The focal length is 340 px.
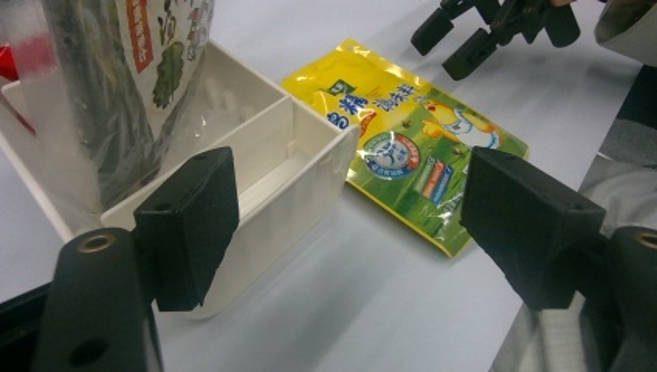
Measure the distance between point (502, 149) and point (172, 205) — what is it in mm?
257

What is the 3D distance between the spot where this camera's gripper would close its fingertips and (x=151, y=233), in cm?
5.8

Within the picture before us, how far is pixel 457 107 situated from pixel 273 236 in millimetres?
209

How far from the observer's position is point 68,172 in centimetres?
14.7

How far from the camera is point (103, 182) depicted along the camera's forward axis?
15.2cm

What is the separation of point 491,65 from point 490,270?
0.783 ft

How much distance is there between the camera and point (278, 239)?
187 millimetres

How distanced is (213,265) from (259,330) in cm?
11.4

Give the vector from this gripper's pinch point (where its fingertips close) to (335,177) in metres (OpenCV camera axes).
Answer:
(-0.001, 0.000, 0.086)

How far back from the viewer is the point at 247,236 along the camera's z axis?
0.152 m

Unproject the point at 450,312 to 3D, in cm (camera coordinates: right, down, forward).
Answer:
(7.3, 7.6, 20.2)

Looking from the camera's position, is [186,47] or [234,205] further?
[186,47]

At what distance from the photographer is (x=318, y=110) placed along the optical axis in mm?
276

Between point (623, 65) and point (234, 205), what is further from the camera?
point (623, 65)

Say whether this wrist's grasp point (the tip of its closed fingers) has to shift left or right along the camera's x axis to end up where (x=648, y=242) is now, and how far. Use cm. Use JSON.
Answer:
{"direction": "right", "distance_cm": 6.1}

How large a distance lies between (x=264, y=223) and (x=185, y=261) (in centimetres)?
8.2

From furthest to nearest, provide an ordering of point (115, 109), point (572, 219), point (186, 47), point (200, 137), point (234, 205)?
point (200, 137) > point (186, 47) > point (115, 109) > point (234, 205) > point (572, 219)

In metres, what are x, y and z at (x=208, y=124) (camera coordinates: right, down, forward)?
(-0.097, -0.050, 0.273)

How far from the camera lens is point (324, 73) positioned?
1.030 feet

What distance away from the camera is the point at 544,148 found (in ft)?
0.948

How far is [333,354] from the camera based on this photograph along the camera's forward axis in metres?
0.183

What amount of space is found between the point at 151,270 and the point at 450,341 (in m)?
0.175

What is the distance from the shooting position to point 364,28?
1.251 feet

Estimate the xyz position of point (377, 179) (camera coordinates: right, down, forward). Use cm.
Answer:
(3.4, -0.5, 23.6)

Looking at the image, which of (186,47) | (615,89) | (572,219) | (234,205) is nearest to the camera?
(572,219)

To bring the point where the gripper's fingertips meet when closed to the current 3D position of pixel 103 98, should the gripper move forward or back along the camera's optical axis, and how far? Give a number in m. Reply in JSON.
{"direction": "forward", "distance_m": 0.023}

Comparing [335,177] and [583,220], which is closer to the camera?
[583,220]
